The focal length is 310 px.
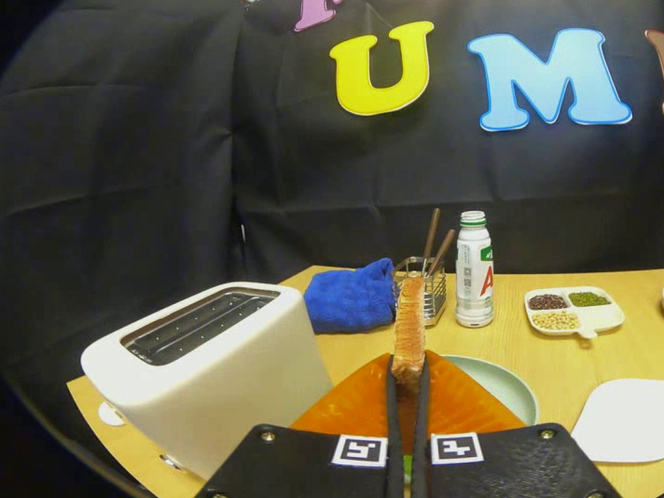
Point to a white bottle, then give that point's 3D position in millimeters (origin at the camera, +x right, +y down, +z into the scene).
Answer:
(473, 269), at (202, 35, 408)

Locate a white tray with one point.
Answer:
(634, 419)

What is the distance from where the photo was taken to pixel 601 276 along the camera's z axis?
1.499 feet

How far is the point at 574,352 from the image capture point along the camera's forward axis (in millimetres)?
292

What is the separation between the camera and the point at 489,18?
45.7cm

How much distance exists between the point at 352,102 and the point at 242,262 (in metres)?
0.74

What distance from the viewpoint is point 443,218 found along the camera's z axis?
668mm

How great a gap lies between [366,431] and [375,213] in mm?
717

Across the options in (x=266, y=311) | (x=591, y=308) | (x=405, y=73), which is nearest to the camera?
(x=266, y=311)

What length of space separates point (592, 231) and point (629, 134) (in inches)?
10.79

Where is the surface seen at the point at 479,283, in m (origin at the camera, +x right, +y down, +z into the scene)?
(0.215, 0.061, 0.410)

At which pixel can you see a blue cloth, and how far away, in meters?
(351, 296), 0.502 meters

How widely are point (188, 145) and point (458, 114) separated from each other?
2.671 ft

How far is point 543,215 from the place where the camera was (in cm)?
53.5

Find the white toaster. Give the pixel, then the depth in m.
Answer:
(206, 362), 0.184 m

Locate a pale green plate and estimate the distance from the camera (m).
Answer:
(506, 386), 0.258 m

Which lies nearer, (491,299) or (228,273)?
(491,299)

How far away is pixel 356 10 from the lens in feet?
2.13

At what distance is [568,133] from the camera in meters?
0.45

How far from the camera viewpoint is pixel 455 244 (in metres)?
0.64

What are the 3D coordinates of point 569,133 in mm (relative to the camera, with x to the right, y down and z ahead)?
(476, -279, 448)

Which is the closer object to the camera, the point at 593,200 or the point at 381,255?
the point at 593,200
